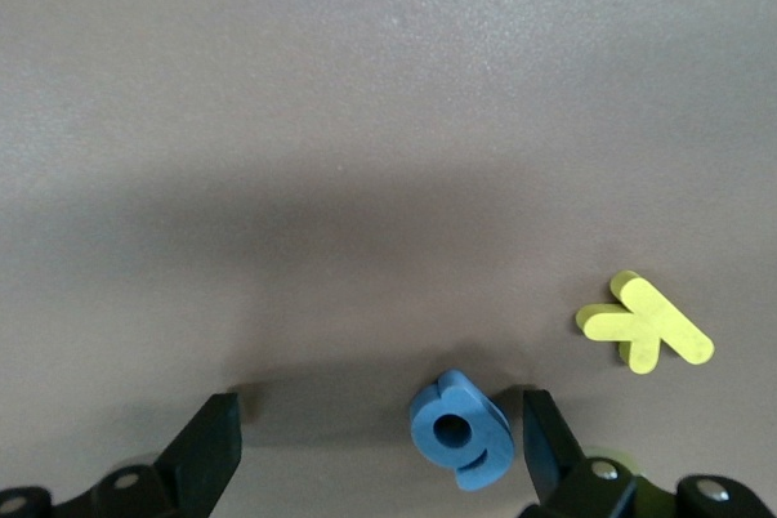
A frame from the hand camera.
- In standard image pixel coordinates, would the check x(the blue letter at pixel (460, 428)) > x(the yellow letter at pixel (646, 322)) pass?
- No.
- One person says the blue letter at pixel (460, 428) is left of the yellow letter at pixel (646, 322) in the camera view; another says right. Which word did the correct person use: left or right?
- Left.
